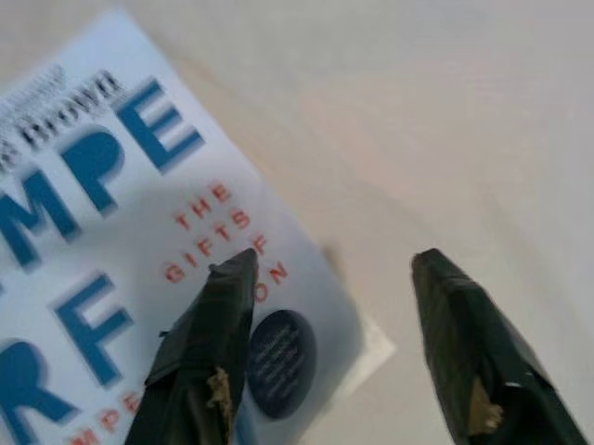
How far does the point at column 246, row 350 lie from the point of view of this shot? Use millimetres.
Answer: 87 mm
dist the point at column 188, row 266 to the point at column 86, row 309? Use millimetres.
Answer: 42 mm
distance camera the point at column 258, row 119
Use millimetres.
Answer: 202 mm
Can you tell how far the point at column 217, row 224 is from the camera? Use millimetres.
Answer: 151 mm
